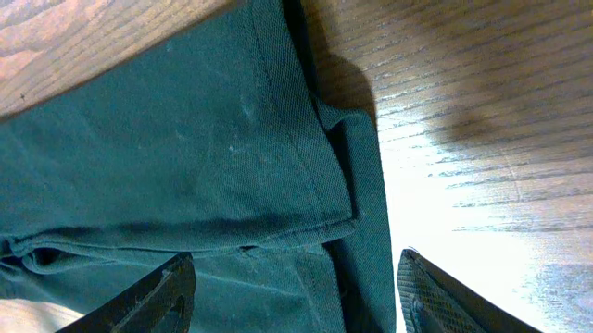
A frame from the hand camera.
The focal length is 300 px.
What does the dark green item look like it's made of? It looks like a soft woven or knitted fabric.
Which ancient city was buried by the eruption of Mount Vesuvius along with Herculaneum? Pompeii
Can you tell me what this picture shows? A dark green piece of fabric lies folded and rumpled on a brown wood-grain surface, with two dark gripper fingers at the bottom edge.
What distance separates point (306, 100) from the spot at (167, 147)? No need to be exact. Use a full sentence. The segment joining point (306, 100) and the spot at (167, 147) has a length of 11 cm.
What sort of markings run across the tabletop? It has streaky grain lines in lighter and darker shades of brown.
